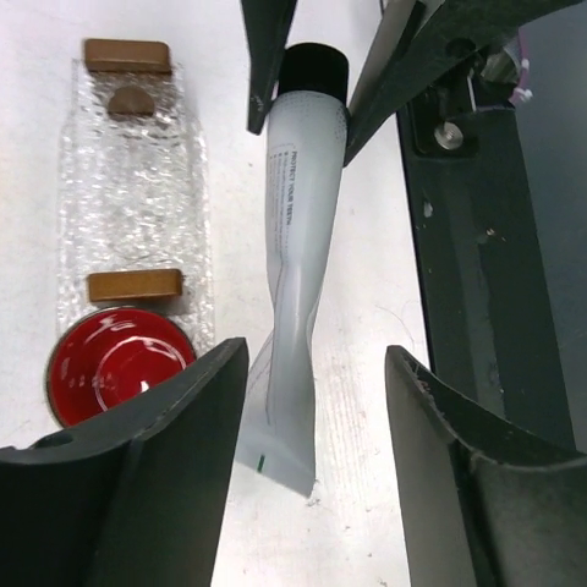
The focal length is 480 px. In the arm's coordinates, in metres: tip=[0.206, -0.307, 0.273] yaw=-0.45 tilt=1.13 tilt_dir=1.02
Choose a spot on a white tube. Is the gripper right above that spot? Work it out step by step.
White tube: at (306, 122)
Going straight down, the gripper lands at: (305, 359)
Offset right in the image: about -0.004 m
Offset up in the image: about 0.080 m
Image right, in the arm's axes = (cos(yaw), sin(yaw)) = (cos(-0.45), sin(-0.45)) = (0.900, -0.435)
Image up, in the arm's axes = (-sin(yaw), cos(yaw)) = (0.435, 0.900)
Move = offset right * image right + offset up * image up = -0.004 * (0.900, -0.435) + 0.080 * (0.435, 0.900) = (0.031, 0.074) m
Target = tip + move = (0.206, -0.307) + (0.031, 0.074) = (0.237, -0.233) m
Length of the move = sqrt(0.031^2 + 0.074^2) = 0.080 m
Lined up (within 0.02 m)? 0.080 >= 0.02, so no
